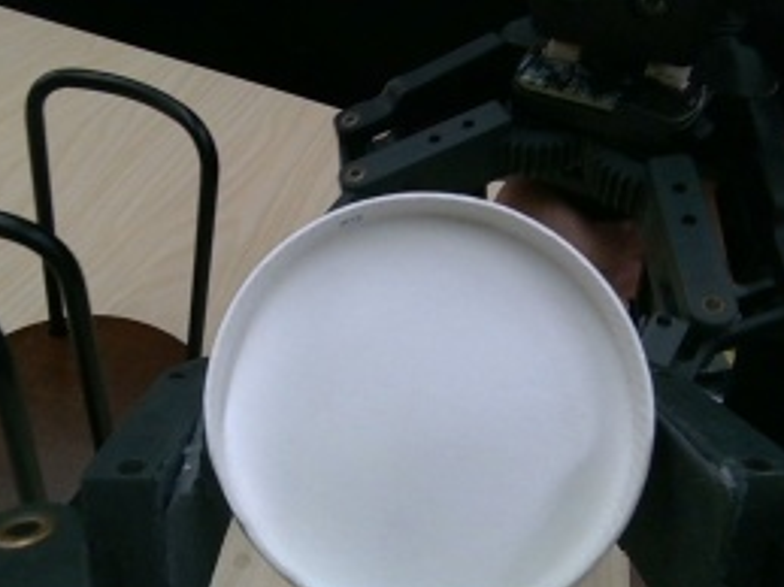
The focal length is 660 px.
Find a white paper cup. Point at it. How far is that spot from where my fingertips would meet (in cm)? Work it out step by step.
Where the fingertips would meet: pixel (407, 404), depth ~ 11.4 cm
White paper cup: pixel (428, 397), depth ~ 8.1 cm
Forward = object depth - fingertip depth = 8.1 - 11.4 = -3.3 cm
Right of the fingertips ~ 0.0 cm
Down from the fingertips ~ -0.3 cm
Straight-line distance = sqrt(forward**2 + right**2 + down**2) = sqrt((-3.3)**2 + 0.0**2 + (-0.3)**2) = 3.3 cm
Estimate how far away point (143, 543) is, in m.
0.069
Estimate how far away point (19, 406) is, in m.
0.152
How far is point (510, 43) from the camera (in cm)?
18.6
